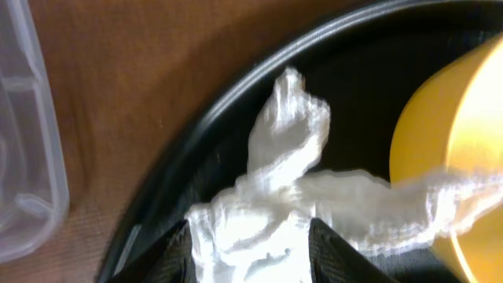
What's the end-effector-frame vertical offset between the gripper's line and the shallow black tray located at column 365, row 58?
2.1 in up
From the wrist camera, does the shallow black tray show up left or right of the gripper?
right
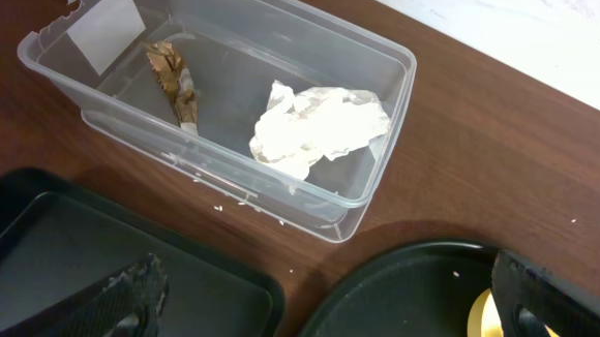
From the wrist camera, does the shallow black tray located at column 72, row 237 show up left or right of the gripper?
left
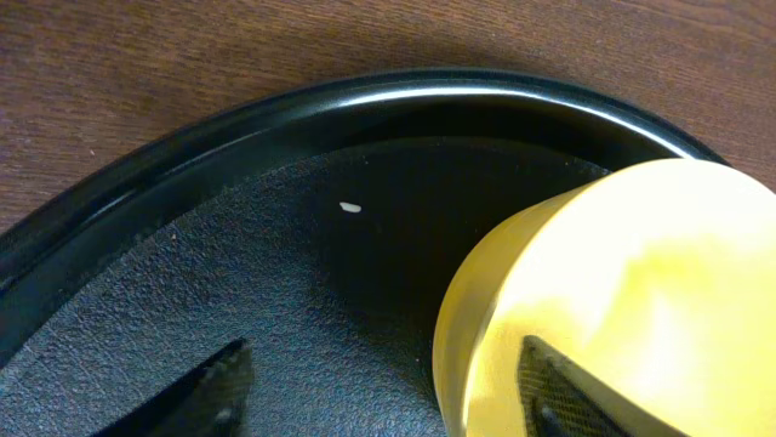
From the wrist camera, does the shallow black tray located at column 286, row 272 show up left or right of the gripper?
left
